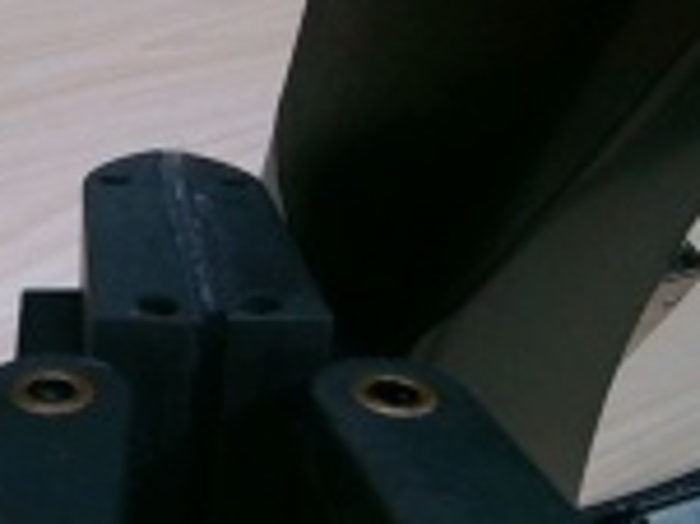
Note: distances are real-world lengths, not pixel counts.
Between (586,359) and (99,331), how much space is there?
0.176ft

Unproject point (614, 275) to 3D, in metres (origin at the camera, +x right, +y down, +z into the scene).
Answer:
(0.023, 0.001, 0.101)

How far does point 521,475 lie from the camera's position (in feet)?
0.230

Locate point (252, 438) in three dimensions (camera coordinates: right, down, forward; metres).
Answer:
(-0.008, 0.015, 0.086)

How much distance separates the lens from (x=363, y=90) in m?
0.103

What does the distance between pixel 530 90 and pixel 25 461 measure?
4.8 cm

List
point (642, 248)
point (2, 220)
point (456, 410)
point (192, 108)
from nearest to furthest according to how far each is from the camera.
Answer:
point (456, 410)
point (642, 248)
point (2, 220)
point (192, 108)

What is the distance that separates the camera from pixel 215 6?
0.409 m

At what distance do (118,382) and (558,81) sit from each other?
1.58 inches

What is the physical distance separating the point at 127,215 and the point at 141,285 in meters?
0.015

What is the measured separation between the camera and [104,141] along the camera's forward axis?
0.335m

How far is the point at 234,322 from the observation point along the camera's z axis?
83 millimetres

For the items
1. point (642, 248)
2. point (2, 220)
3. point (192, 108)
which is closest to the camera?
point (642, 248)

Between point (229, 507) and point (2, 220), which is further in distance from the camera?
point (2, 220)

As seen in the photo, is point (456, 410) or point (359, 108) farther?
point (359, 108)

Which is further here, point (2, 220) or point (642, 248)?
point (2, 220)

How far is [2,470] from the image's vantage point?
0.209 feet

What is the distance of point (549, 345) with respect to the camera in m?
0.106

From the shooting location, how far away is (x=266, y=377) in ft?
0.277

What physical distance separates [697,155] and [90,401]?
0.054m

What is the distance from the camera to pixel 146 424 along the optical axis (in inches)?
3.32

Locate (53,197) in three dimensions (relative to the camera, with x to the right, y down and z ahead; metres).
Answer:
(-0.094, -0.021, 0.310)

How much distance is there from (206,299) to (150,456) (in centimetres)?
1.4
